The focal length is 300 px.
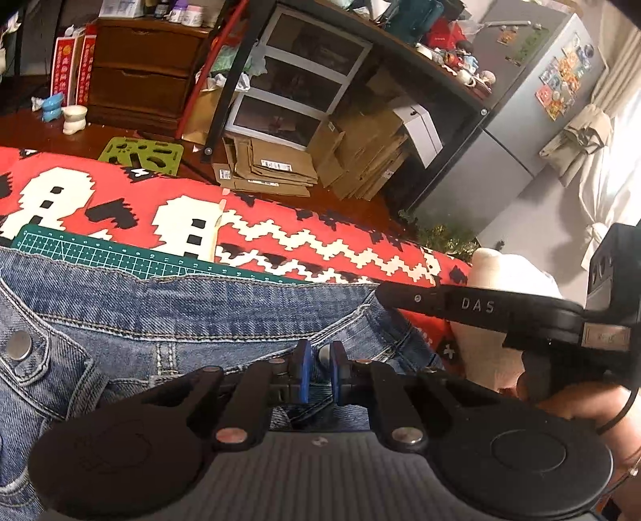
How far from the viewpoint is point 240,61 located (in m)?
0.76

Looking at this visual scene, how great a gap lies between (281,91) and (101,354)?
1373 millimetres

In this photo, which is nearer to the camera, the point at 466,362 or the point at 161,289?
the point at 161,289

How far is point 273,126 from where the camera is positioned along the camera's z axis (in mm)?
1291

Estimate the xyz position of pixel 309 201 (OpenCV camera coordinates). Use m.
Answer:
(-0.048, -0.314, 1.190)

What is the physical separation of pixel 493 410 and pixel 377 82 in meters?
1.40

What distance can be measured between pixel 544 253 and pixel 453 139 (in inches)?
29.37

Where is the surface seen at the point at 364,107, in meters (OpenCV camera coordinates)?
(0.196, -0.765, 1.167)

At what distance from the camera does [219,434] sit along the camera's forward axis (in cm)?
5.9

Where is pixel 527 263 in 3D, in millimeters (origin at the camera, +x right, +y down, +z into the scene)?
(221, -16, 264)

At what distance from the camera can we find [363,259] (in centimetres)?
27.5

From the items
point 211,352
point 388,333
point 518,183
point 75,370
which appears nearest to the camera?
point 75,370

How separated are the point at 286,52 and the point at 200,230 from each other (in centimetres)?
122.6

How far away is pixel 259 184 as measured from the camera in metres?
1.09

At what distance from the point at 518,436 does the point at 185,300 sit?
0.16 m

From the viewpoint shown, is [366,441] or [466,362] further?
[466,362]

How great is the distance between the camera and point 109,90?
798 mm

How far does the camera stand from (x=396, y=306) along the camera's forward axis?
0.708 feet

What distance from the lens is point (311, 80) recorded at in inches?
44.58

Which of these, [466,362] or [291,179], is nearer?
[466,362]

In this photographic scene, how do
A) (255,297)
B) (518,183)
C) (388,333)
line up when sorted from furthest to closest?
(518,183), (388,333), (255,297)

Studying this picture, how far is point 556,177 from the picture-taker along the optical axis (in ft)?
3.68
